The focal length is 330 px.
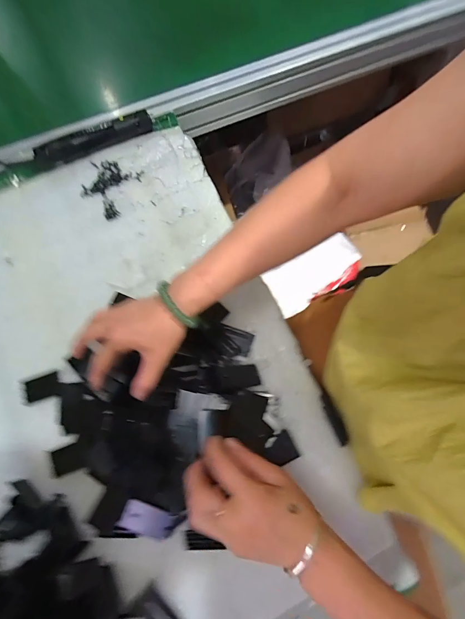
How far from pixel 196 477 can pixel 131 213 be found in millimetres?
408

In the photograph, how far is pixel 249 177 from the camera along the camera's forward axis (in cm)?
124.8

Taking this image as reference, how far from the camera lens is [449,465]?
17.9 centimetres

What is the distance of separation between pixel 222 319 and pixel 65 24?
985 millimetres

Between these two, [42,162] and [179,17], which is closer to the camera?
[42,162]

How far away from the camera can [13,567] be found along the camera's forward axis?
398mm

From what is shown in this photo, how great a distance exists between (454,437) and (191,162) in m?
0.533

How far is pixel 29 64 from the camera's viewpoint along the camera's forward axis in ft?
3.160

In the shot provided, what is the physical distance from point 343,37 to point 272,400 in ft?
2.289

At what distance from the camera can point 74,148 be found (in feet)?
1.764

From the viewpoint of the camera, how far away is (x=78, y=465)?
0.417m

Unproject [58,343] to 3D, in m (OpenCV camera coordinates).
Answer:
(-0.248, 0.049, 0.472)

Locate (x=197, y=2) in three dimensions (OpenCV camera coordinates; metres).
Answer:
(-0.114, -0.992, 1.062)

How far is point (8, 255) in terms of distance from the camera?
50.3 centimetres

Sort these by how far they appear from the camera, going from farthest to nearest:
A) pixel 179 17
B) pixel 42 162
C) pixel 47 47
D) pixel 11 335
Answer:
1. pixel 179 17
2. pixel 47 47
3. pixel 42 162
4. pixel 11 335

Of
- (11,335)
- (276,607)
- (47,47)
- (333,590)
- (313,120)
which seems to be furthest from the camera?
(313,120)

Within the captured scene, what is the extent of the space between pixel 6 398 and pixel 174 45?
123.4 centimetres

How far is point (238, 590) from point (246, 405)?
214 millimetres

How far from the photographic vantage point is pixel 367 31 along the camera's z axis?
642mm

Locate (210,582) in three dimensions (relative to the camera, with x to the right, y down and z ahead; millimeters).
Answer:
(-26, 329, 395)

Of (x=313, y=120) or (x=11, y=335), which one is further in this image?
(x=313, y=120)

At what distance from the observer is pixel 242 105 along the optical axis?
0.645m

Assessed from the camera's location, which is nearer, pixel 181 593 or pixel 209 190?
pixel 181 593
